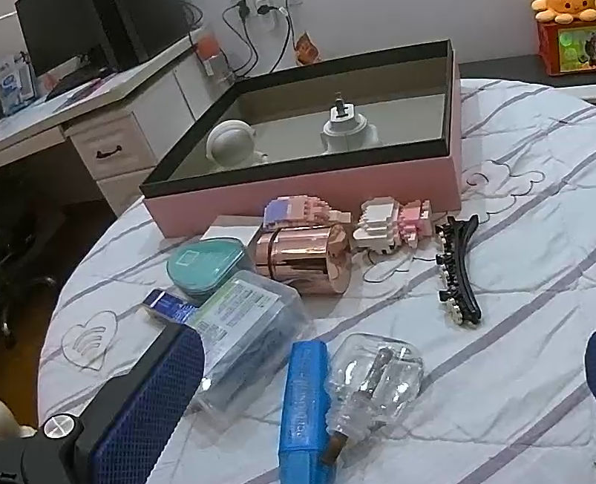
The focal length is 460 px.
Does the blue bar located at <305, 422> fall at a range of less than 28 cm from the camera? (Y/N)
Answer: Y
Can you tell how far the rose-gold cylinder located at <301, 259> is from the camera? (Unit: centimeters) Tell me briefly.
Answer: That's 28.9 cm.
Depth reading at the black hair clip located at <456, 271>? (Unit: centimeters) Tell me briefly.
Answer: Close to 26.2 cm.
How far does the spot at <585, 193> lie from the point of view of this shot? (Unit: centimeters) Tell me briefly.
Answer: I'd estimate 27.8 cm.
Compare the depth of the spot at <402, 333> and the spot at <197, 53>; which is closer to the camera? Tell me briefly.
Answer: Pretty sure it's the spot at <402, 333>.
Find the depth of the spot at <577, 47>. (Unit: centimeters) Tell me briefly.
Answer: Maybe 98.9 cm.
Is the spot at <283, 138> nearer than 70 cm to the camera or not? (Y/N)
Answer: Y
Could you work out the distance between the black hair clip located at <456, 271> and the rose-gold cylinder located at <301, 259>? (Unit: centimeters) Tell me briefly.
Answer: Estimated: 9.6 cm.
